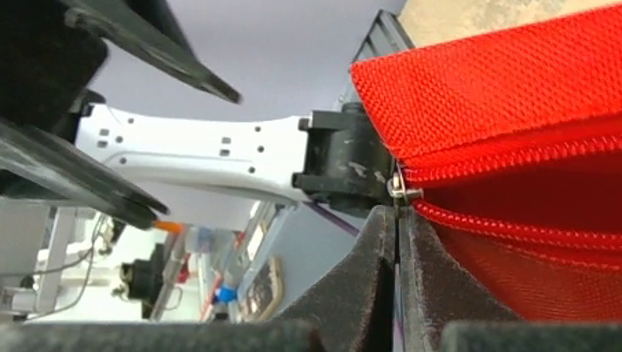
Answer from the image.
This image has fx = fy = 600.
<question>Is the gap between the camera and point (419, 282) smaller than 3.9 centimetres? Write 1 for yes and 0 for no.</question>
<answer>0</answer>
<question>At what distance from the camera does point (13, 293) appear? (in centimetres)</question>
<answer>I'd estimate 113.4 centimetres.</answer>
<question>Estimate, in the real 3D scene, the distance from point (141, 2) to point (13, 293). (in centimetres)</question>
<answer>Approximately 106.3 centimetres.</answer>
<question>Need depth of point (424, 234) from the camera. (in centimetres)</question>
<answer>I'd say 11.7 centimetres.</answer>
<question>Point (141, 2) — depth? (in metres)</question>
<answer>0.209 metres from the camera.</answer>
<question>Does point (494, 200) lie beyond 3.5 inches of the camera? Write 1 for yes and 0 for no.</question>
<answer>1</answer>
